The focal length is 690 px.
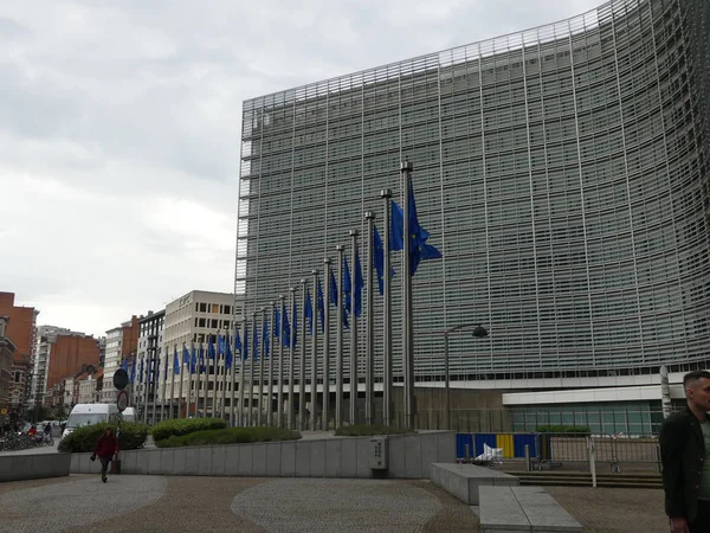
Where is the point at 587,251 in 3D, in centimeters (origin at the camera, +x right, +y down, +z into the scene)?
(2145, -136, 6406)

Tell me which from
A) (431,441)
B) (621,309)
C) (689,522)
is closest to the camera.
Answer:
(689,522)

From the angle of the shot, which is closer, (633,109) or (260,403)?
(260,403)

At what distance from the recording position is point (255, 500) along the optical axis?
15094mm

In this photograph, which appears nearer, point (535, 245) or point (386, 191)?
point (386, 191)

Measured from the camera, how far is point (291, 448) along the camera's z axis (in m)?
22.4

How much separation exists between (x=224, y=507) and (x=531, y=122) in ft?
206

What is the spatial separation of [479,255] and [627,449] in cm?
4708

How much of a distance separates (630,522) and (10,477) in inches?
659

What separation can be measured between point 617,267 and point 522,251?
351 inches

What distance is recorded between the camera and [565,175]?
67125 millimetres

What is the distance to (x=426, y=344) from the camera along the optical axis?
2751 inches

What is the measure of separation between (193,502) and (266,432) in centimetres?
1076

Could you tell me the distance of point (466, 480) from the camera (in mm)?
14438

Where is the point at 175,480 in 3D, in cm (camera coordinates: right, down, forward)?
(-537, 640, 2080)

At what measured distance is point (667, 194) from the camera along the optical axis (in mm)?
59156

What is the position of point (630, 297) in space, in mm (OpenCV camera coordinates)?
(24059, 2742, 60719)

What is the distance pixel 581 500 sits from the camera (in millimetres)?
15688

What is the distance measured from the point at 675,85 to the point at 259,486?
5500cm

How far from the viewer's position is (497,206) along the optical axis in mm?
69688

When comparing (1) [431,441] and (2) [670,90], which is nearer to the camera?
(1) [431,441]

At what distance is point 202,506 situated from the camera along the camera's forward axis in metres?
14.1

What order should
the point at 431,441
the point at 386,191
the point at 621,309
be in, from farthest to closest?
the point at 621,309 → the point at 386,191 → the point at 431,441
